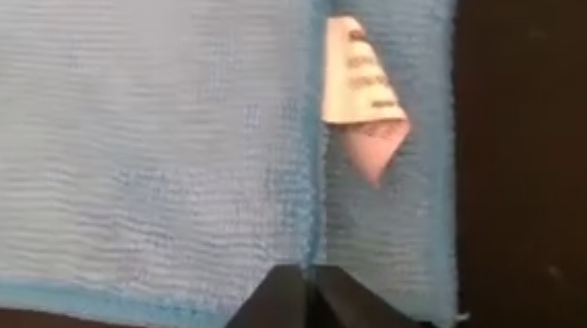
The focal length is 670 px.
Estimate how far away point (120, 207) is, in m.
0.134
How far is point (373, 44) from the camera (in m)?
0.135
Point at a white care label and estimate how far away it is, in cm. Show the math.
Position in the image: (364, 116)
Edges: (326, 41), (387, 163)
Apparent span = sqrt((387 - 326)^2 + (163 - 41)^2) = 136 px
Physical span: about 2.7 cm
Distance from the camera = focal length * physical span / apparent span = 670 * 2.7 / 136 = 13.3 cm
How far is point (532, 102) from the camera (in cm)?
13.4
